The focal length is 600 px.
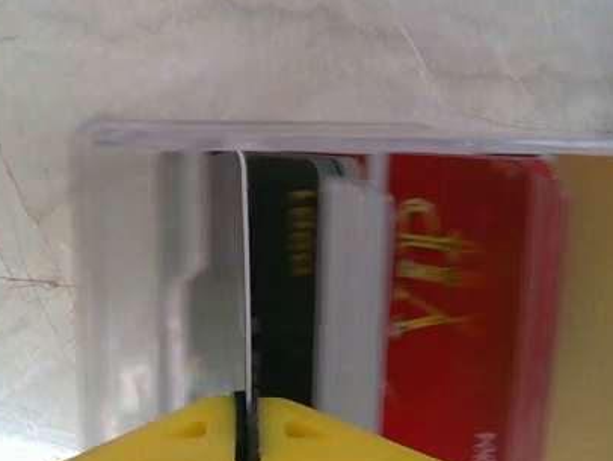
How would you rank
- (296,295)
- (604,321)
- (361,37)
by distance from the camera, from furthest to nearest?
(361,37)
(604,321)
(296,295)

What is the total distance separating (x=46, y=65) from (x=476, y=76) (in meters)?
0.119

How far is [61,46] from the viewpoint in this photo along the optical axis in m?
0.130

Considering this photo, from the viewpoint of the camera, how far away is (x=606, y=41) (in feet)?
0.636

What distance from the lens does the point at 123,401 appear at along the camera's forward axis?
0.496 feet

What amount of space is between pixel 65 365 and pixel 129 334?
1.7cm

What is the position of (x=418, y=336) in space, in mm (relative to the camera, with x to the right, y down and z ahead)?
(21, 20, 119)

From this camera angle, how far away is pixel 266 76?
0.151 meters

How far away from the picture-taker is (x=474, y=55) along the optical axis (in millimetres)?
175

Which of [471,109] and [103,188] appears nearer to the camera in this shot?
[103,188]

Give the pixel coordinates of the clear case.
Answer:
[141,280]

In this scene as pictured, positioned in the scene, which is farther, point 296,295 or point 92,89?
point 92,89

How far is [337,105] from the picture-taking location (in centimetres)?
16.0

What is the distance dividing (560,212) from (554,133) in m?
0.075

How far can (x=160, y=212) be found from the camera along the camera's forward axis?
14.6 centimetres

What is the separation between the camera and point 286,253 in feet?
0.328

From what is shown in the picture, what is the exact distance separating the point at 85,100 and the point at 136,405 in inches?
3.12

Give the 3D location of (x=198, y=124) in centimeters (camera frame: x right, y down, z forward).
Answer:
(-2.7, -2.7, 14.6)
